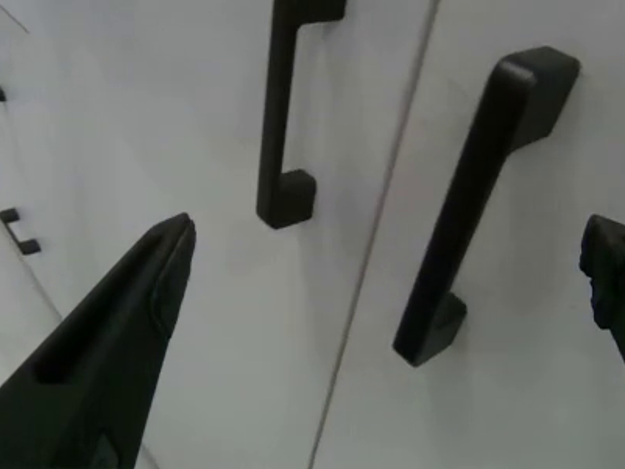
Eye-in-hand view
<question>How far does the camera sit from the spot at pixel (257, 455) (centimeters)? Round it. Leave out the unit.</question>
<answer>34</answer>
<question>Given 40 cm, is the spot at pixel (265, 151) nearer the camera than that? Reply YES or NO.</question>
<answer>YES.</answer>
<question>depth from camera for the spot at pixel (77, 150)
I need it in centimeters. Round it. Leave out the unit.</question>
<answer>47</answer>
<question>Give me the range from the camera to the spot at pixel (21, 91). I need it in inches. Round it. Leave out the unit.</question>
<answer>22</answer>
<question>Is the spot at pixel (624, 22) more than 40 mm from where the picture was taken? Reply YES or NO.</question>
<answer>YES.</answer>
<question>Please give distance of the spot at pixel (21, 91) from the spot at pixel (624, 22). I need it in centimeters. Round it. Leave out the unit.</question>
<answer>59</answer>
